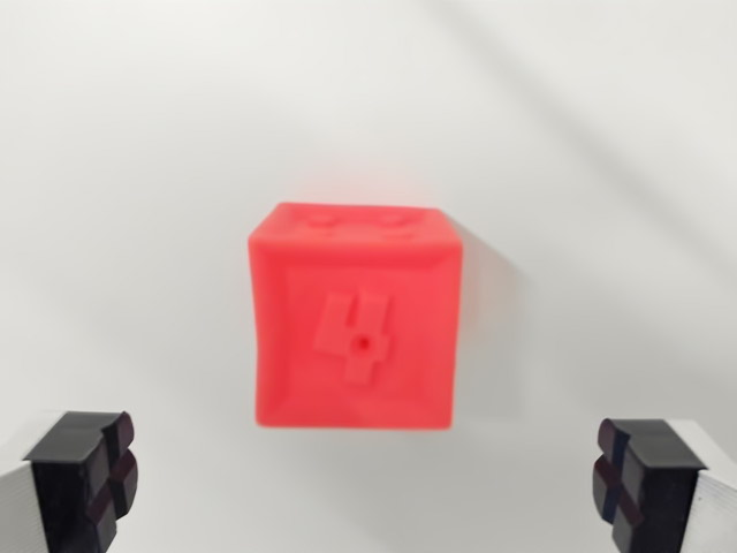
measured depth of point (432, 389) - 15.8 cm.
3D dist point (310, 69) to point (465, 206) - 6.4 cm.
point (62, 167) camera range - 18.4 cm.
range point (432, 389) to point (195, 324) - 8.9 cm.
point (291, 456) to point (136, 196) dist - 10.6 cm.
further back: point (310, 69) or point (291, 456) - Point (291, 456).
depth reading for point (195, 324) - 20.0 cm.
